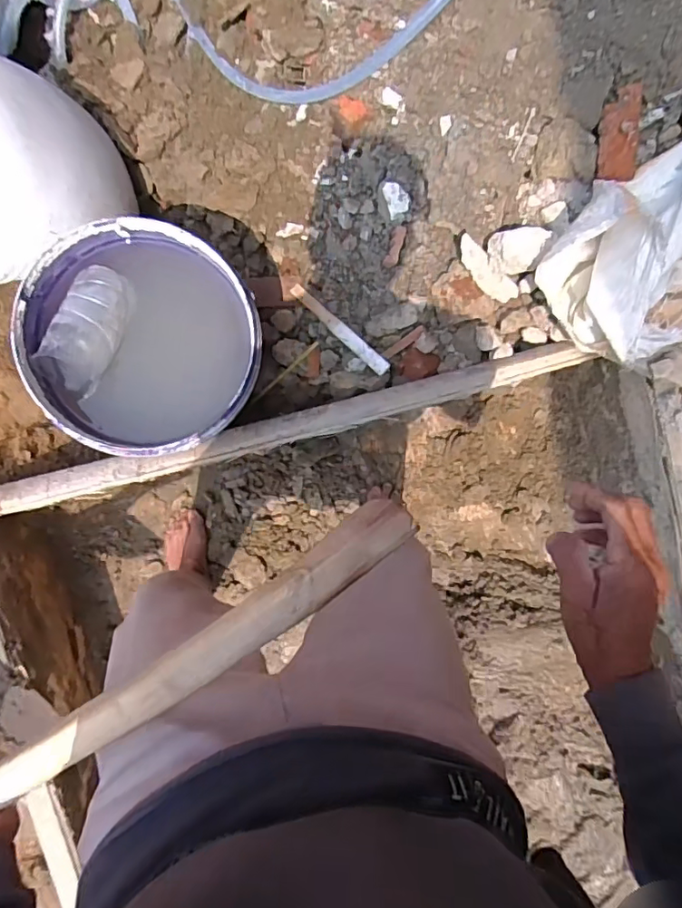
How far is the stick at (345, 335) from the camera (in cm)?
95.9
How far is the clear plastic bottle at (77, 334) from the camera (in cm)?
72.2
